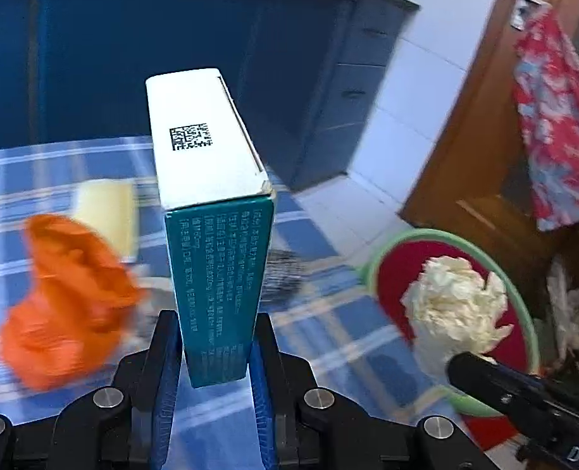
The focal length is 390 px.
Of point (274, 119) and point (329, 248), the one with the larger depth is point (274, 119).
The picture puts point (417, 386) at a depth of 285 millimetres.
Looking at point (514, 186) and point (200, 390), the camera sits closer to point (200, 390).
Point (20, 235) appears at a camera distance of 263 millimetres.
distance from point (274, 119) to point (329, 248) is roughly 733 millimetres
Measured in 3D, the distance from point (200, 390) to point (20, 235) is 194 millimetres.
